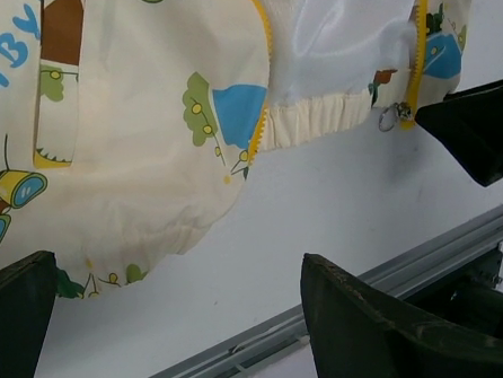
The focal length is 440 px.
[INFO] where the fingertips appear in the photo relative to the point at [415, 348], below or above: above
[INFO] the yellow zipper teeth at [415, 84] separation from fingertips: 28.2 cm
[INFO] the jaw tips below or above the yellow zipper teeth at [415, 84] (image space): below
